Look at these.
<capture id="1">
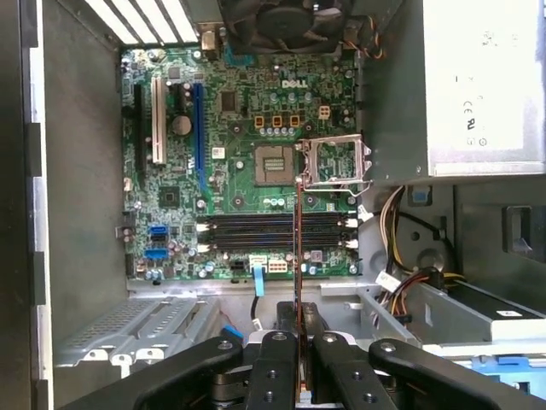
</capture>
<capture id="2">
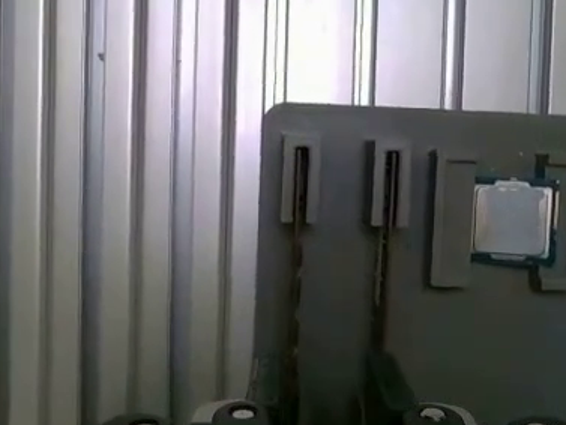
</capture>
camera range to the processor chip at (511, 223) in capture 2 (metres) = 0.251
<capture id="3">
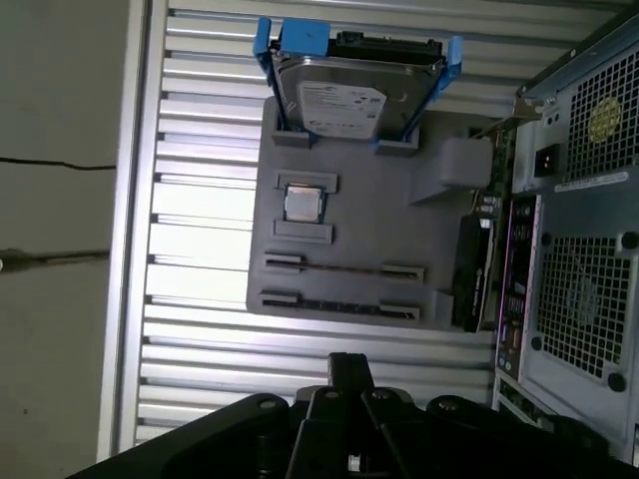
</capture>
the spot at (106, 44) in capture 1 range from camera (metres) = 0.329
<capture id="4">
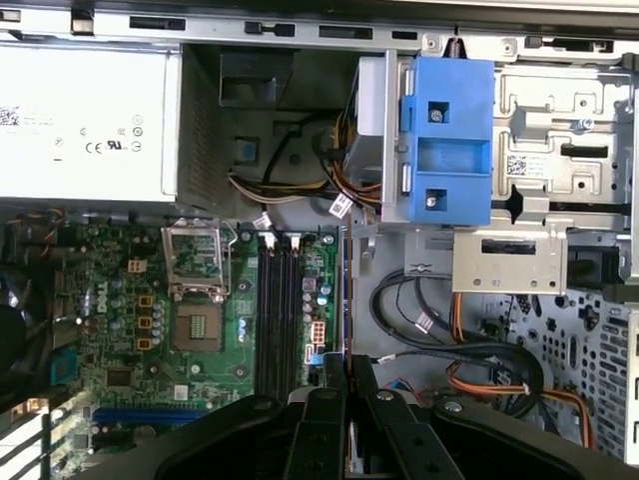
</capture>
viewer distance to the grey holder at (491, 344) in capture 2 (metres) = 0.264
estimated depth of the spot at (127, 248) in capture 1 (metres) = 0.352
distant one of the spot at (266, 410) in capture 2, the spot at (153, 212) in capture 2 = spot at (153, 212) in capture 2
